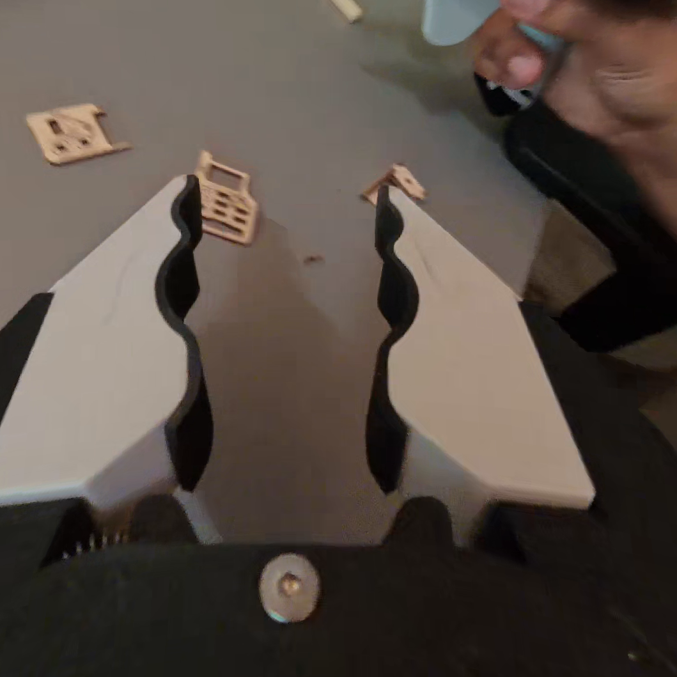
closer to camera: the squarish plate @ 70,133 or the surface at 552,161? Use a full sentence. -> Of the squarish plate @ 70,133 and the surface at 552,161, the one in front from the camera's view is the squarish plate @ 70,133.
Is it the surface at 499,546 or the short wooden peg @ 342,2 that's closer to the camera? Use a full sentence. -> Of the surface at 499,546 and the short wooden peg @ 342,2, the lower depth value goes to the surface at 499,546.
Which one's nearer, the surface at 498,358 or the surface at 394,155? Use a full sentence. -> Of the surface at 498,358 and the surface at 394,155, the shallower in depth is the surface at 498,358.
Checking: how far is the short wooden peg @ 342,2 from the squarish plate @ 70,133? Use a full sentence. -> The Euclidean distance from the short wooden peg @ 342,2 to the squarish plate @ 70,133 measures 7.5 inches.
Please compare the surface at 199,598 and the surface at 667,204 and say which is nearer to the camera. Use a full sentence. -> From the camera's viewpoint, the closer of the surface at 199,598 and the surface at 667,204 is the surface at 199,598.
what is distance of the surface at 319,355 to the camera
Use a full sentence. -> The camera sees the surface at 319,355 at a depth of 8.3 inches.
